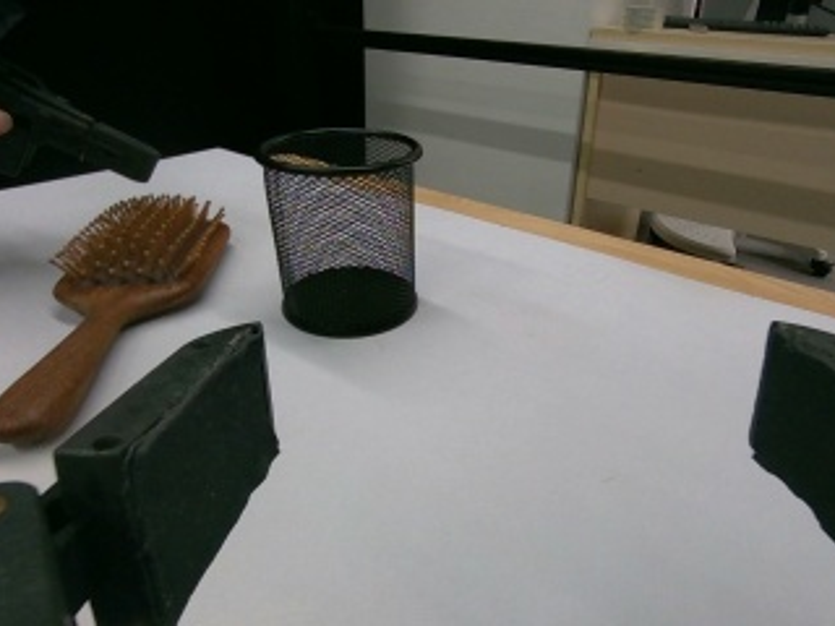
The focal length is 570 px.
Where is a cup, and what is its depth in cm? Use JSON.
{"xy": [340, 170], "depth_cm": 27.3}
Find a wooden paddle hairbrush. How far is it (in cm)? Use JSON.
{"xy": [136, 262], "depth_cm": 34.3}
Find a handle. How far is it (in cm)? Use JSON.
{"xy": [27, 416], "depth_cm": 22.6}
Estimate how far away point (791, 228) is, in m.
1.312
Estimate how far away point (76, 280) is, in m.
0.333
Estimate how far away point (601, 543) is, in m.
0.205
